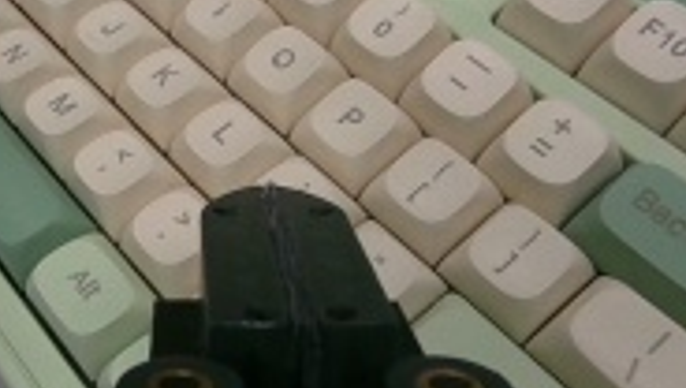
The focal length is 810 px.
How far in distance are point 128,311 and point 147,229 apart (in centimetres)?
1.6

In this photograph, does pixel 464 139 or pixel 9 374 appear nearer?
pixel 9 374

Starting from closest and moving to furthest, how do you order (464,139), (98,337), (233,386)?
(233,386) < (98,337) < (464,139)

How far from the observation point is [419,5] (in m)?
0.16

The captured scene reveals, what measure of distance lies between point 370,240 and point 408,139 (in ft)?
0.07

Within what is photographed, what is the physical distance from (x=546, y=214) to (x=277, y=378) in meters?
0.08

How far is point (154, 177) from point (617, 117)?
0.276 feet

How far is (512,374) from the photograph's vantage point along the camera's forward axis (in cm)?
13.0

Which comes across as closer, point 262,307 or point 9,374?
point 262,307

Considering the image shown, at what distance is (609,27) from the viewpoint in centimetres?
16.1

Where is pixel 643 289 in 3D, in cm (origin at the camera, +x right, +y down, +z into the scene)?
(4.6, 1.5, 13.7)

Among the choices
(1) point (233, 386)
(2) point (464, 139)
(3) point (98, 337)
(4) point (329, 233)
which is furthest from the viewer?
(2) point (464, 139)

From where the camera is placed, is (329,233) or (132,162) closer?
(329,233)

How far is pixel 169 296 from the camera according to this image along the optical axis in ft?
0.45

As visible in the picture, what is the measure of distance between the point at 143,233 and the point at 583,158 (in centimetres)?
7.6

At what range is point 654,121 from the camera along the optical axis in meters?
0.15

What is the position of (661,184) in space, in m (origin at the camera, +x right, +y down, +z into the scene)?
(0.050, -0.001, 0.141)

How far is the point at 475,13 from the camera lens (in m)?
0.17

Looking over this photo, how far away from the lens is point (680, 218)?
5.44 inches

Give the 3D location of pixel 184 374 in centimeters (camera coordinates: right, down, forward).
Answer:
(-1.4, 1.6, 6.9)

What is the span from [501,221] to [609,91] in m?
0.04

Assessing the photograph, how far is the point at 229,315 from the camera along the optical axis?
0.07m

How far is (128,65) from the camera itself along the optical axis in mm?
163
